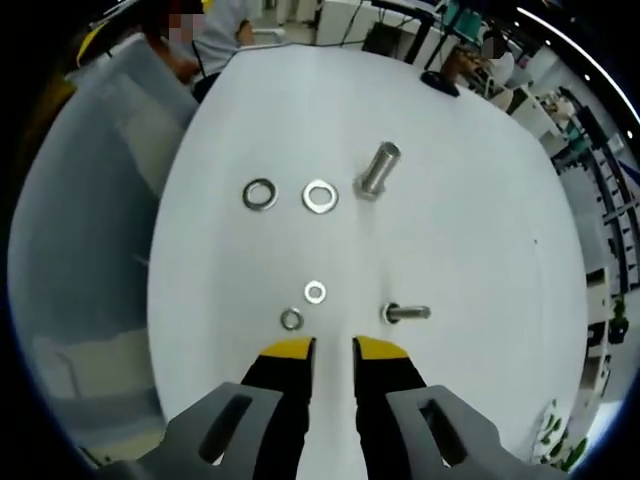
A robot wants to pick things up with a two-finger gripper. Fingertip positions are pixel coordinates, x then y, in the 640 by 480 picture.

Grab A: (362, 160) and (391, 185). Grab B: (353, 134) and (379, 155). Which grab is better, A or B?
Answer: A

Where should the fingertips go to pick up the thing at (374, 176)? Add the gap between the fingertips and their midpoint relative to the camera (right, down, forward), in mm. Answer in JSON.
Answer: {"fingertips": [[364, 158], [394, 183]], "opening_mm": 35, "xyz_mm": [47, -67, 180]}

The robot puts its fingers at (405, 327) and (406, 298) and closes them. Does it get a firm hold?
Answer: Yes

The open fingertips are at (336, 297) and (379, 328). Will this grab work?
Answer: No

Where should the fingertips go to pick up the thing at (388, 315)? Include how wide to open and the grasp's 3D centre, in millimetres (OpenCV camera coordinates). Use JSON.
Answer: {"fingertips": [[384, 300], [422, 324]], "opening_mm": 40, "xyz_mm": [60, 52, 150]}

